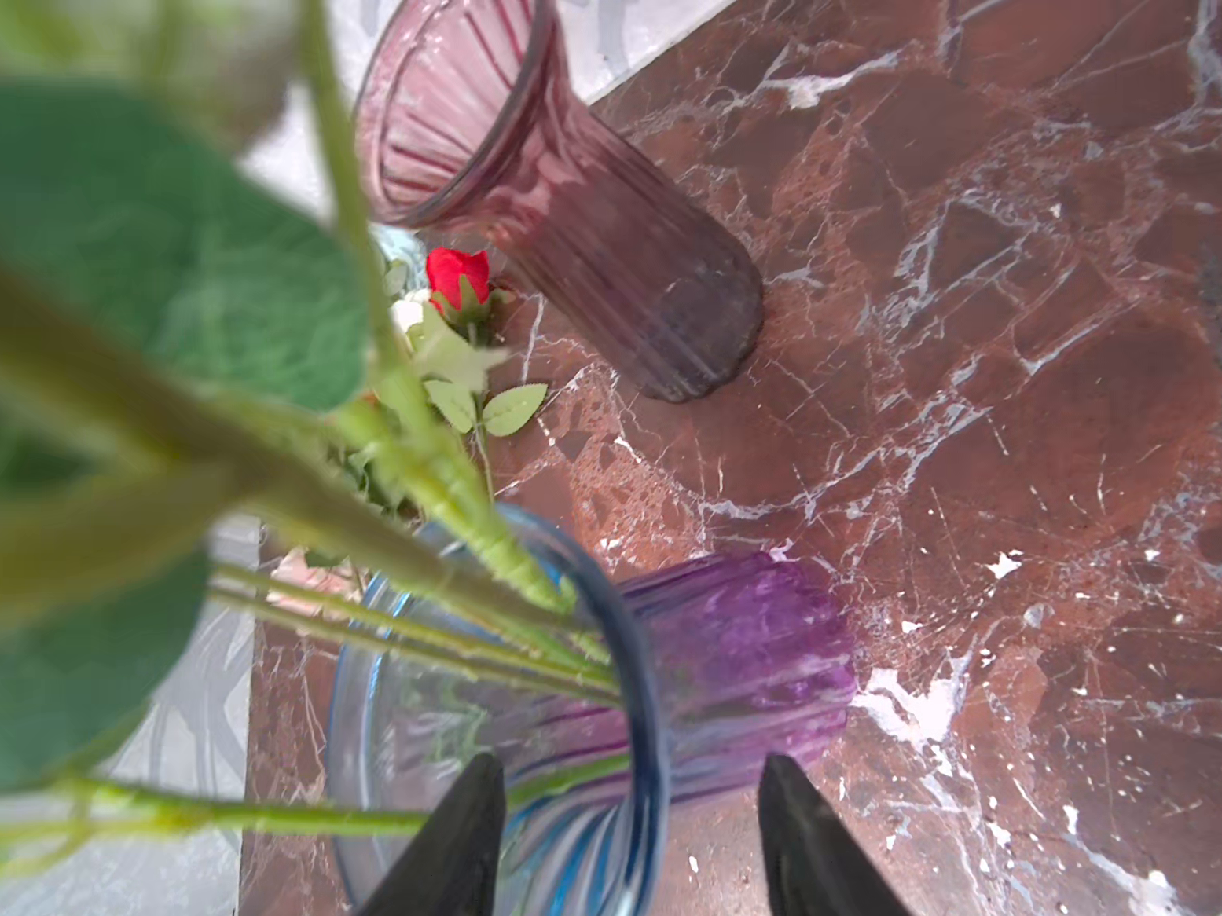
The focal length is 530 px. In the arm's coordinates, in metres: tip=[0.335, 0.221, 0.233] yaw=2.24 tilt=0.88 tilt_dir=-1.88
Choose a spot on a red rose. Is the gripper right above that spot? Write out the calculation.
Red rose: at (448, 263)
Going straight down, the gripper lands at: (642, 767)
Offset right in the image ~ -0.277 m
Offset up in the image ~ 0.287 m
Image right, in the arm's axes = (cos(yaw), sin(yaw)) = (cos(2.24), sin(2.24)) = (-0.620, 0.784)
Image up, in the arm's axes = (-sin(yaw), cos(yaw)) = (-0.784, -0.620)
Move = offset right * image right + offset up * image up = -0.277 * (-0.620, 0.784) + 0.287 * (-0.784, -0.620) = (-0.053, -0.395) m
Target = tip + move = (0.335, 0.221) + (-0.053, -0.395) = (0.282, -0.174) m
Distance to move = sqrt((-0.053)**2 + (-0.395)**2) = 0.399 m
Lined up (within 0.02 m)? 0.399 >= 0.02, so no
